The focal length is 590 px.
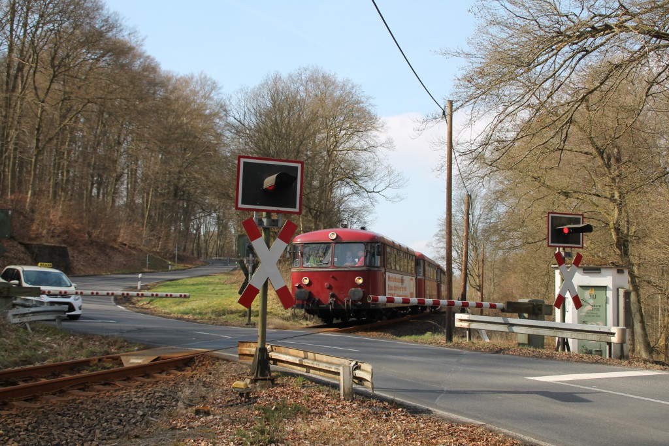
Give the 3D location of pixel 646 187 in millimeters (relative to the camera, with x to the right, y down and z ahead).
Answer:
(7696, -870, 14523)

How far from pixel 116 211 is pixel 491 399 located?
1775 inches

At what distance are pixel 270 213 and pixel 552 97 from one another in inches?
241

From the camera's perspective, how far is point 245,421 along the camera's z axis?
6004mm

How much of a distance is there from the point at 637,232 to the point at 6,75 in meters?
32.6

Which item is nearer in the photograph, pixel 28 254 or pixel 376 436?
pixel 376 436

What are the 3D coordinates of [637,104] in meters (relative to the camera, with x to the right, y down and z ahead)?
(5.94, -2.32, 11.54)

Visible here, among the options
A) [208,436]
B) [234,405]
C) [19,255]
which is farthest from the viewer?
[19,255]

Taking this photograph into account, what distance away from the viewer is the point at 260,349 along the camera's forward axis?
7453 mm

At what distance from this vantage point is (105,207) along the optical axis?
46.0m

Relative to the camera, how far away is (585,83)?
11938 mm

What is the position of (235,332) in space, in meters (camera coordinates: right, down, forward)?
(-2.47, 2.74, 14.70)

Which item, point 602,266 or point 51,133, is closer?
point 602,266

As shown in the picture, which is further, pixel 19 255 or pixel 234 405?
pixel 19 255

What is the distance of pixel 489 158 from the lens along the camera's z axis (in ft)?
40.5

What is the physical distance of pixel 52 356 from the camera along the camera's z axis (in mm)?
10938

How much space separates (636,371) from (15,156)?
34238 millimetres

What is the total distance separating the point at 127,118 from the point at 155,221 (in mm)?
18443

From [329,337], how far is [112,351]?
15.4 feet

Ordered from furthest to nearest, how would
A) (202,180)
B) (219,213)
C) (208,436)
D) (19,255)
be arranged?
(219,213), (202,180), (19,255), (208,436)

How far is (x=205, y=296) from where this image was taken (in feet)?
95.1

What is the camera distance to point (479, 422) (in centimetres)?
632

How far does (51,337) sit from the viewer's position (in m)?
12.6
